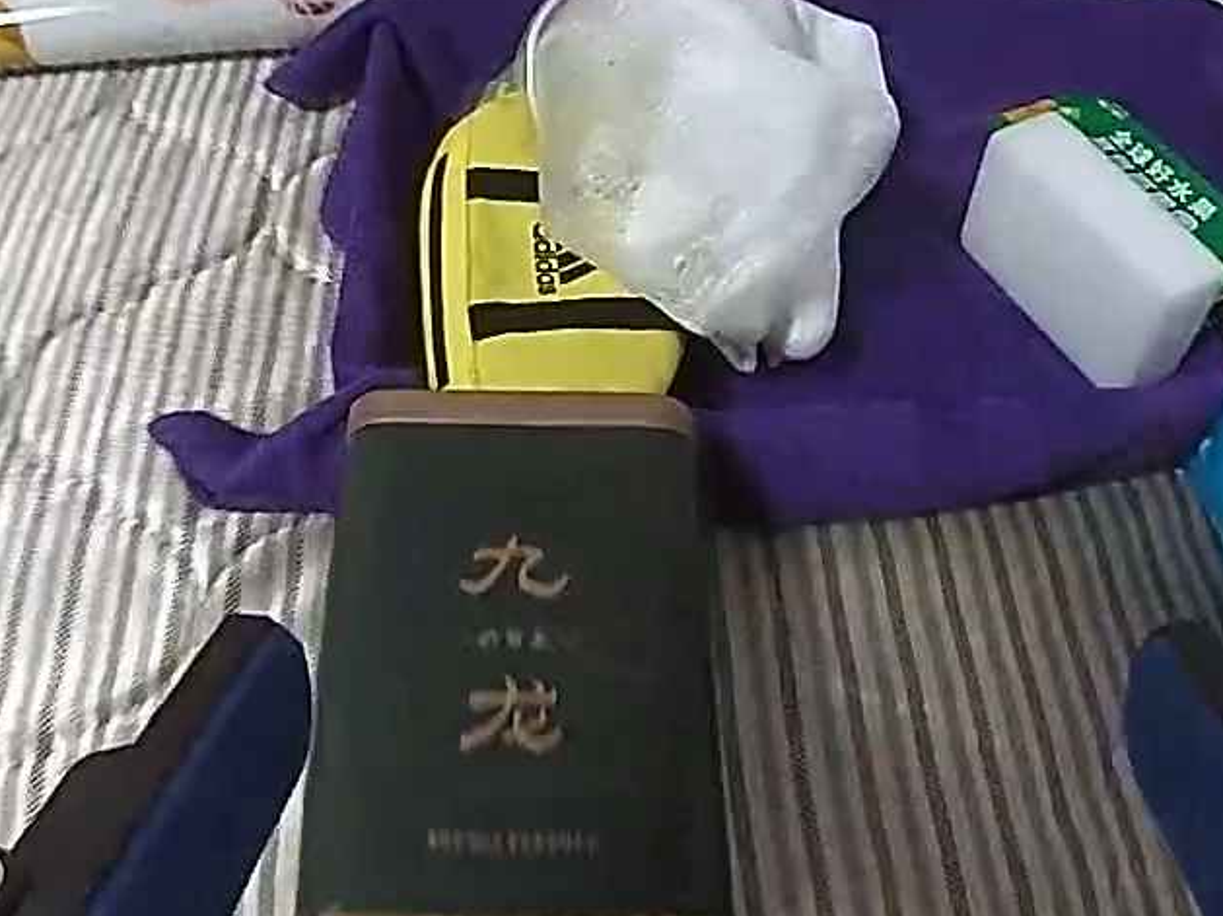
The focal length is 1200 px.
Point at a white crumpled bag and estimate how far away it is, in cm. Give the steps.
Location: (722, 150)
Endpoints: (527, 100), (854, 207)
Span in pixels = √((854 − 527)² + (207 − 100)²) = 344 px
Real span ≈ 9.8 cm
Distance from the camera = focal length × real span / span in pixels = 1200 × 9.8 / 344 = 34.2 cm
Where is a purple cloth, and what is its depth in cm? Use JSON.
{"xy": [1200, 69], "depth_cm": 43.6}
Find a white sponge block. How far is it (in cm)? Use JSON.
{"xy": [1101, 238], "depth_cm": 33.4}
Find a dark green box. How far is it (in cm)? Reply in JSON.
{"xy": [518, 675], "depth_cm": 21.6}
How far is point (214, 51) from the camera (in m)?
0.42
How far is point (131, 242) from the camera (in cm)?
36.7
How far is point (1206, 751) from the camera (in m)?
0.10
